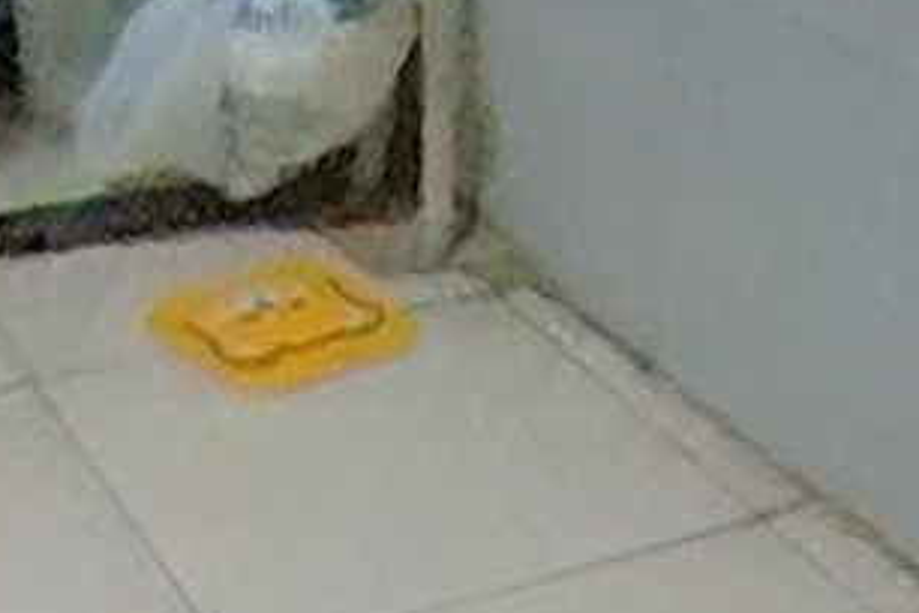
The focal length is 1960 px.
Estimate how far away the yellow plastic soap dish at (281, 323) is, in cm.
118.4
